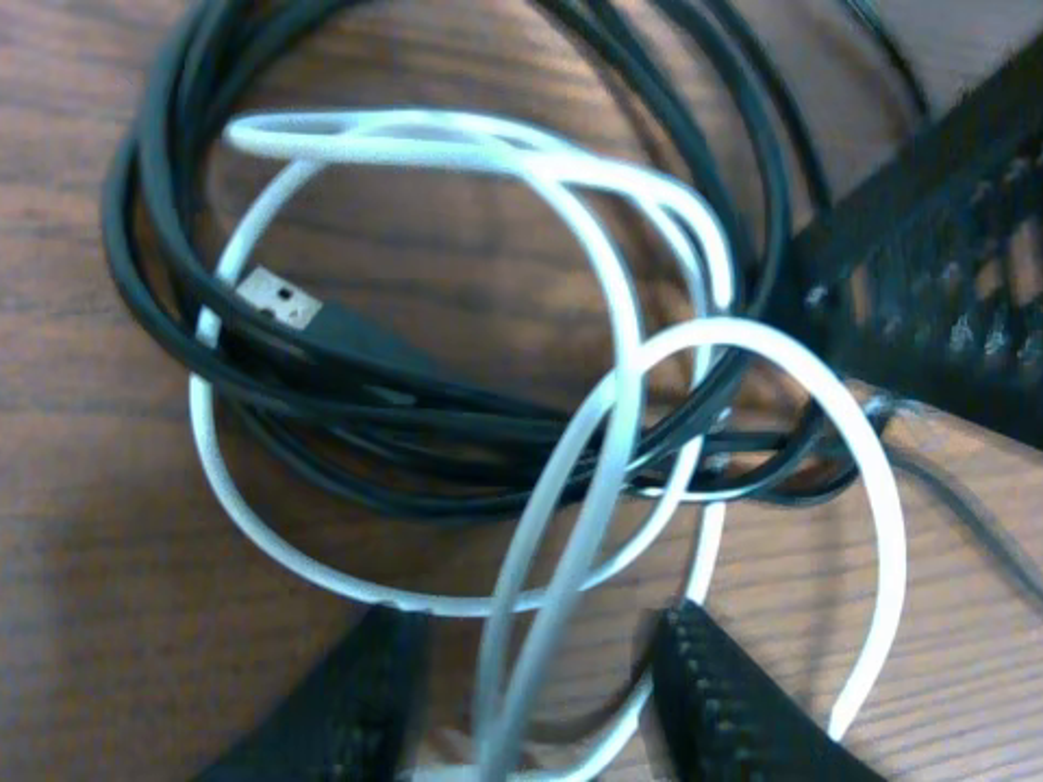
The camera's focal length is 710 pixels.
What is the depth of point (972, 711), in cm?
15.6
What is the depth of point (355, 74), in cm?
13.3
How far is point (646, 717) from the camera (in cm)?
12.9
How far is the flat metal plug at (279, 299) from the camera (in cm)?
11.8
